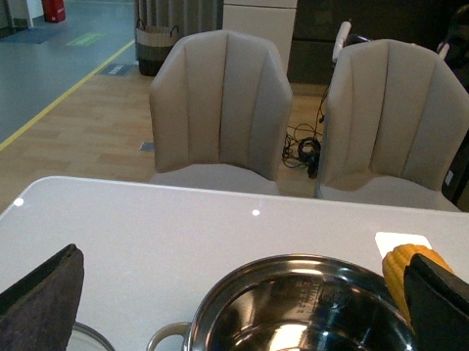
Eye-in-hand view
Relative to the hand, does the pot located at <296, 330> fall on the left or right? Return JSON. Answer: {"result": "right"}
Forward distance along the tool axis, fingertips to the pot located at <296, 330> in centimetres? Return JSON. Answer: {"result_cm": 19.9}
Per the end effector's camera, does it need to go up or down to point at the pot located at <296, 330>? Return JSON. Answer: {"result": "down"}
